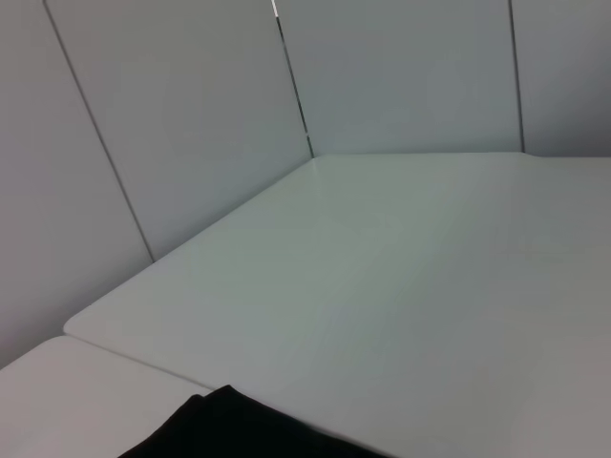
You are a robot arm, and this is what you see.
Question: So which is further, the surface at 593,317 or the surface at 351,153?
Answer: The surface at 351,153.

Question: So which is further, the surface at 576,143 or the surface at 315,31?
Answer: The surface at 315,31.

Question: So which is further, the surface at 225,357 or the surface at 64,298?
Answer: The surface at 64,298.

Question: Measure the straight-line distance from the surface at 576,143 to the surface at 315,31.
Answer: 45.3 centimeters.

